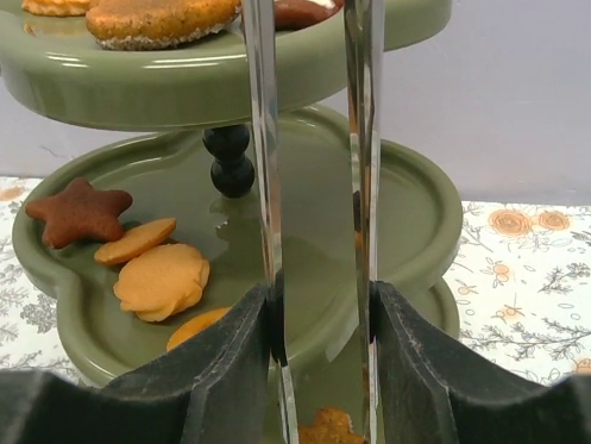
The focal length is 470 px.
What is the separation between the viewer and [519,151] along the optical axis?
431mm

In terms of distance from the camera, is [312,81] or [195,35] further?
[195,35]

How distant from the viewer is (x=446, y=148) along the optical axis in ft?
1.463

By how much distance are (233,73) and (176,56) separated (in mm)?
14

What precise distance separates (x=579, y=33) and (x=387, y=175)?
213 millimetres

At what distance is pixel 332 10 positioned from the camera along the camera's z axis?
6.39 inches

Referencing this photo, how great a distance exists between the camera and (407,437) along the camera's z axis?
0.083 metres

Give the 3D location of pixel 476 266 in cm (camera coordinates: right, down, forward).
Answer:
(15.7, 3.8, 39.5)

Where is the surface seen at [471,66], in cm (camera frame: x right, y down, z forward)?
(15.0, -13.3, 39.0)

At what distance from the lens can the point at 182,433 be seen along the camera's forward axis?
0.057 meters

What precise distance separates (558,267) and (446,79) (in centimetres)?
18.8

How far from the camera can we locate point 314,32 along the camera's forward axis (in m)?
0.129

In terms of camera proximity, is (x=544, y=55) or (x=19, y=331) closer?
(x=544, y=55)

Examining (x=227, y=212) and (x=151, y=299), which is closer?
(x=151, y=299)

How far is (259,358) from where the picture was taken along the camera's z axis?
11.1cm

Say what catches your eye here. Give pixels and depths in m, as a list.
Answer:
- stand [417,224]: 0.247 m

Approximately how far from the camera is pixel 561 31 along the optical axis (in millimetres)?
355

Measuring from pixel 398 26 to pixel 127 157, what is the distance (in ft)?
0.708
